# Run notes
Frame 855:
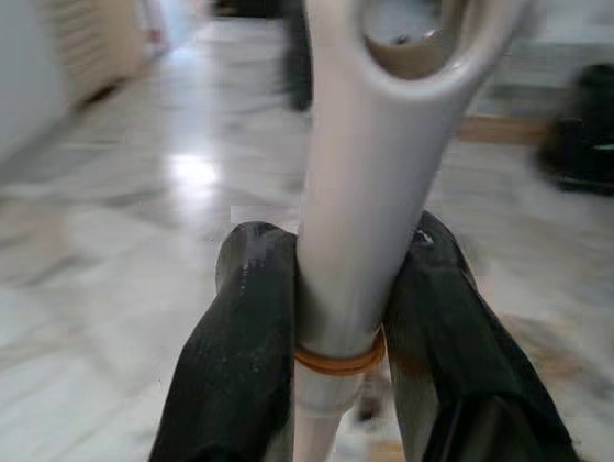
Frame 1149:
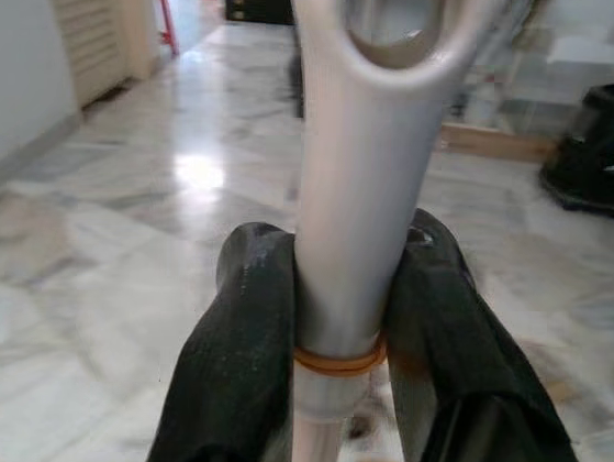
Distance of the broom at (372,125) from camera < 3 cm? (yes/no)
no

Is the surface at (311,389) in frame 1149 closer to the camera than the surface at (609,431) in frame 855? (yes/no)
yes

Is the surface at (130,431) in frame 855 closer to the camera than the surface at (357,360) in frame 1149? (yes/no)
no

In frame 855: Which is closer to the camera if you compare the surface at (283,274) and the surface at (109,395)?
the surface at (283,274)

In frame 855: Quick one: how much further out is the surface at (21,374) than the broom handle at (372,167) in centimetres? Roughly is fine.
88 cm

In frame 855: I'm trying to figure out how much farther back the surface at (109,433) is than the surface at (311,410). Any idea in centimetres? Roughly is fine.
75 cm

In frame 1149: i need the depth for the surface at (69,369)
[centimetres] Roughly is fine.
97 cm

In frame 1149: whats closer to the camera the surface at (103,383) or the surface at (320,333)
the surface at (320,333)

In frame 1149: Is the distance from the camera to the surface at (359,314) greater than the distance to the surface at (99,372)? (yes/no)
no

